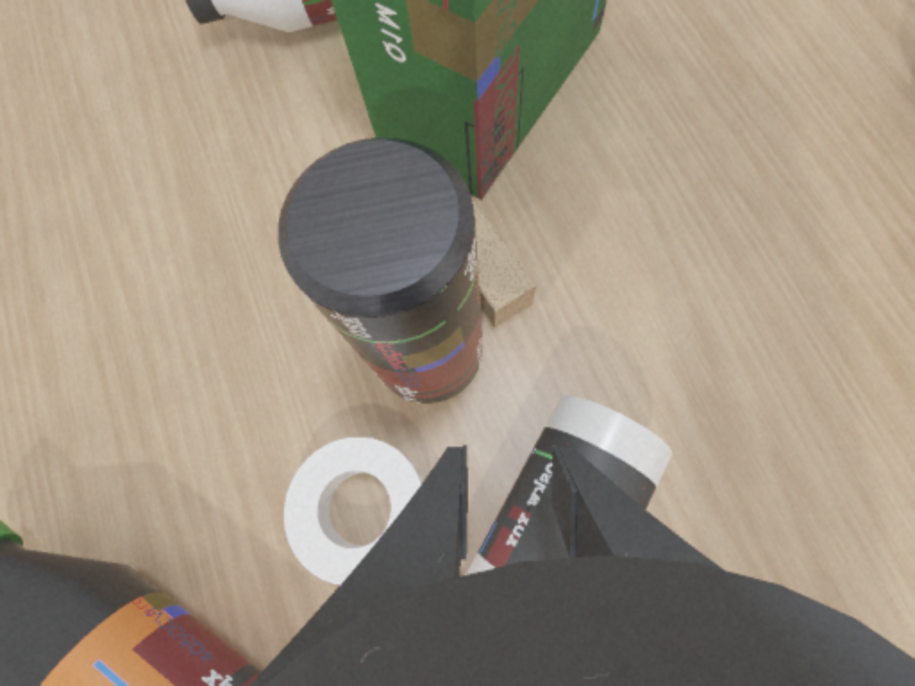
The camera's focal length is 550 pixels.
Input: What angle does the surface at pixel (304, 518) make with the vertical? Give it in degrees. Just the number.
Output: 90
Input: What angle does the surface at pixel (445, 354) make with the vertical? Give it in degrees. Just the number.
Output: 0
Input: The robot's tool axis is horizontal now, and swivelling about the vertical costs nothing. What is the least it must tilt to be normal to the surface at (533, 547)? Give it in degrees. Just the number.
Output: 69
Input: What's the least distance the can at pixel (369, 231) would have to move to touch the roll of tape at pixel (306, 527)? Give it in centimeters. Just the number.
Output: 2.3
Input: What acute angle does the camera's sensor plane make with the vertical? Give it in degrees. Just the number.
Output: 73
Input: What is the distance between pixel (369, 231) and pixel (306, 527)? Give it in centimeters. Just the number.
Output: 14.7
